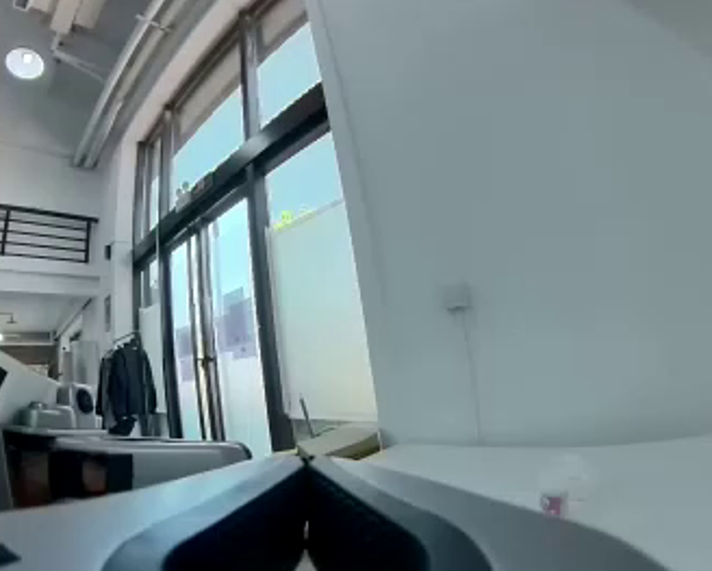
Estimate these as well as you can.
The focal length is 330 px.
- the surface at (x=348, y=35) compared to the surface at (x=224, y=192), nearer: The surface at (x=348, y=35)
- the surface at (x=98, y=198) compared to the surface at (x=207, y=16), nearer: The surface at (x=207, y=16)
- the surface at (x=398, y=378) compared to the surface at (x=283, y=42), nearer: The surface at (x=398, y=378)
